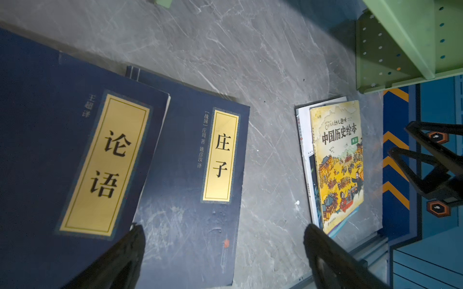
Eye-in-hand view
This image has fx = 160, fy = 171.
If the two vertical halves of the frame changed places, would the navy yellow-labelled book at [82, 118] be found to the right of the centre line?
Yes

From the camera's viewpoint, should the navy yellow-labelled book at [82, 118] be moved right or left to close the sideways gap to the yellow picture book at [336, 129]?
Right

